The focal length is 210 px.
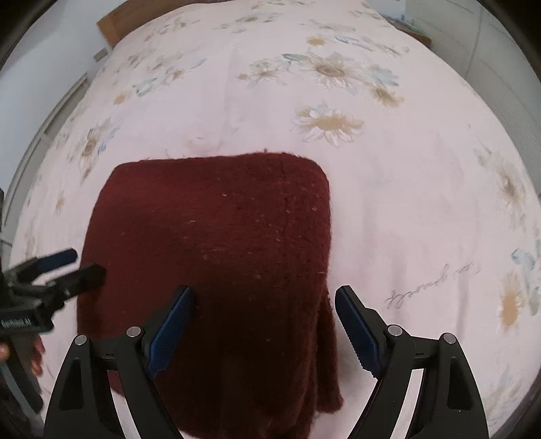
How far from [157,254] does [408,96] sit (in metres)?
0.412

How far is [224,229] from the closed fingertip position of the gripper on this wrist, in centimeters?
4.7

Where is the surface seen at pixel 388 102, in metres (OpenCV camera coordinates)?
(0.184, -0.194, 0.233)

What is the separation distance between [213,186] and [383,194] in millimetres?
164

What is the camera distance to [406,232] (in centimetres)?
17.2

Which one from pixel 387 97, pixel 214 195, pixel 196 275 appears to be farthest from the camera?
pixel 387 97

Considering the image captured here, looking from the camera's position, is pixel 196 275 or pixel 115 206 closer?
pixel 196 275

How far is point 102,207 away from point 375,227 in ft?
0.937

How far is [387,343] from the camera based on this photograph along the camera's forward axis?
64 millimetres

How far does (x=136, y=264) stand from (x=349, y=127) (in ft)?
0.893

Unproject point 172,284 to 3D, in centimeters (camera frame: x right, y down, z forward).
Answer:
(-6.5, 3.7, 12.9)

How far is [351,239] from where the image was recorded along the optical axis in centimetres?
18.1

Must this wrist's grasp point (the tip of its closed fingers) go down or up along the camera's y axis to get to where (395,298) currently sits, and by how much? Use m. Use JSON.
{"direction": "down", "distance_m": 0.025}

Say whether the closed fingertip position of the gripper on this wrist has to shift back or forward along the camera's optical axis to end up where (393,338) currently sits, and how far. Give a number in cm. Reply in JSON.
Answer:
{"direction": "back", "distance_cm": 6.6}

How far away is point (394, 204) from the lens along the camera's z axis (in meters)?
0.183

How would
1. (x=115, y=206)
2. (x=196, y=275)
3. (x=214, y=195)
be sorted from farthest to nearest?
(x=115, y=206) → (x=214, y=195) → (x=196, y=275)

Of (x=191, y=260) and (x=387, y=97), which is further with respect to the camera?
(x=387, y=97)

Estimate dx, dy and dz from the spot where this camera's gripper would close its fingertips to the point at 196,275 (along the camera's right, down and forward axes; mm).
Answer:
(-46, -8, -2)

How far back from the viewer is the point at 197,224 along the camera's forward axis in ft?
0.459

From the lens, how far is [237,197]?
0.142 metres

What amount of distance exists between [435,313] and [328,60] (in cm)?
44.3

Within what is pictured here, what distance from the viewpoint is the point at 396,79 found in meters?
0.254

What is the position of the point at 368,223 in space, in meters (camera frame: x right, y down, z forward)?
(0.097, -0.007, 0.182)

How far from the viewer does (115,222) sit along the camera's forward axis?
163 mm

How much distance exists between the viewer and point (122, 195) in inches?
6.89

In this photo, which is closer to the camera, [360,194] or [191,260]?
[191,260]

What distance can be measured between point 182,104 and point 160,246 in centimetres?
29.8
